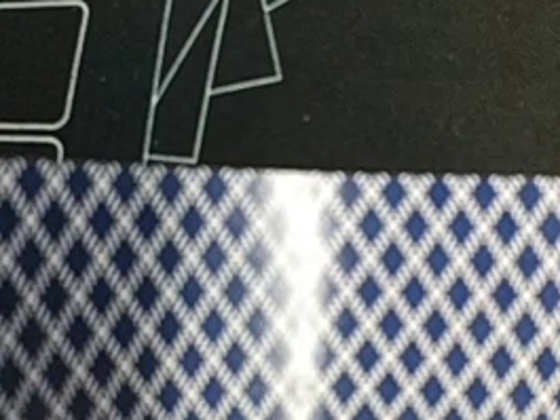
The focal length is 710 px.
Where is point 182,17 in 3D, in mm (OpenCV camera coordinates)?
(-23, -45, 161)

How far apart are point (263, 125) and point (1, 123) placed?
64 millimetres

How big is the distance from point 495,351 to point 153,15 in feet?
0.416

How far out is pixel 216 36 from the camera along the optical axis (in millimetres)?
159

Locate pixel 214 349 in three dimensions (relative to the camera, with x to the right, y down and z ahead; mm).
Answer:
(-6, 12, 60)

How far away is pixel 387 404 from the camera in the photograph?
6.1 centimetres

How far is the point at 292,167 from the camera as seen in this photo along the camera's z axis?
15.1 centimetres

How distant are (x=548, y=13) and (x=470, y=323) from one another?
113mm

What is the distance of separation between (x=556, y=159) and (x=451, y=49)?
33 mm

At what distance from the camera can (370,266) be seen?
0.062 metres

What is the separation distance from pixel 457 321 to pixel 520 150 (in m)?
0.094

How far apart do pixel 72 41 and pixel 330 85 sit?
63mm

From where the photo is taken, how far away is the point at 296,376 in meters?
0.061

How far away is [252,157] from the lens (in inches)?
6.01

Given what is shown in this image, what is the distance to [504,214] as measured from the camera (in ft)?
0.205

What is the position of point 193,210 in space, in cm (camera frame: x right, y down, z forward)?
(-0.7, 0.0, 6.1)

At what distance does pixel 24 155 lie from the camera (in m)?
0.160

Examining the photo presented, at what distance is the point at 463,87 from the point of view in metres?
0.150
